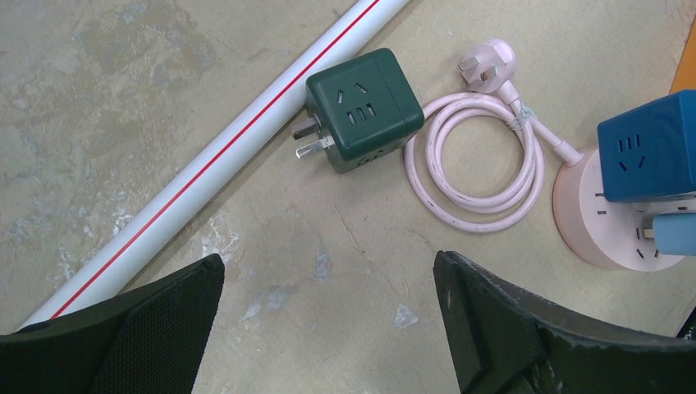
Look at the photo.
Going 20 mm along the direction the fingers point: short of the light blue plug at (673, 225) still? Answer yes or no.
yes
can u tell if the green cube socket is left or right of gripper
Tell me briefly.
Right, as far as I can tell.
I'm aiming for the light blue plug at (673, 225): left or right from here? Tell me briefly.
Going by the photo, right.
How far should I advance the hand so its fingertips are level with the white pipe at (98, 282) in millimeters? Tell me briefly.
20 mm along the approach axis.
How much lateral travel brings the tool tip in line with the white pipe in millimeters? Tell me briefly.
My estimate is 143 mm to the left.
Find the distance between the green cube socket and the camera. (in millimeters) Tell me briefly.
Somewhere near 206 mm.
